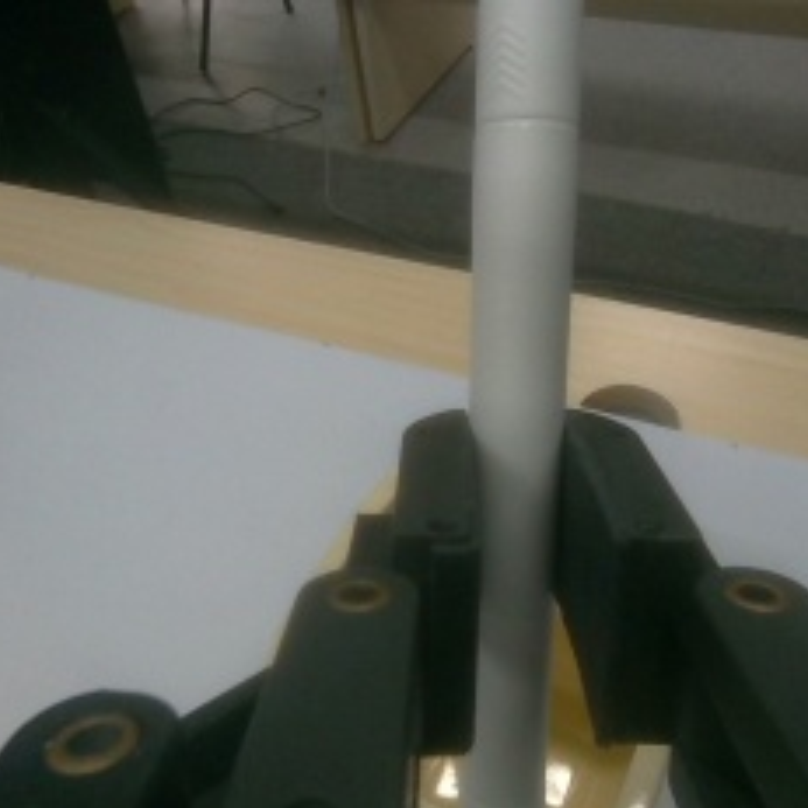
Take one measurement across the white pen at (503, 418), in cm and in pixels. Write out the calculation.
Real size ≈ 1.1 cm
Endpoints: (470, 418), (561, 420)
Apparent size = √((561 - 470)² + (420 - 418)²) = 91 px
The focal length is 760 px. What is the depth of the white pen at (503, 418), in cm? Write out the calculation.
Distance = focal length · real size / apparent size = 760 · 1.1 / 91 = 9.2 cm
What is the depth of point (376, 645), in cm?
6.2
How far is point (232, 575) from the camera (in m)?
0.304
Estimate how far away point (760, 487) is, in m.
0.314
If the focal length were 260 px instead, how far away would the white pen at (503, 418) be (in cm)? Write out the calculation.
Distance = focal length · real size / apparent size = 260 · 1.1 / 91 = 3.1 cm
